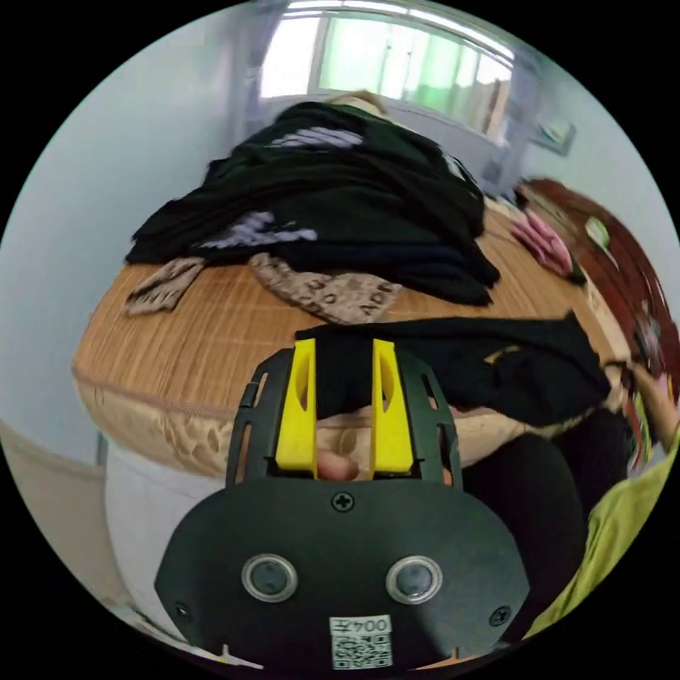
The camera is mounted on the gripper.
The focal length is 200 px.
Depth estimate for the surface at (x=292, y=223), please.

About 30 cm

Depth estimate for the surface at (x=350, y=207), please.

About 29 cm

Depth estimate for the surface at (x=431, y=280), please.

About 34 cm

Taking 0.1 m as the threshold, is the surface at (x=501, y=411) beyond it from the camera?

Yep

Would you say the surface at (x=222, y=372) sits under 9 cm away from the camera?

Nope

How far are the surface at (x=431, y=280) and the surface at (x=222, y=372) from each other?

About 37 cm

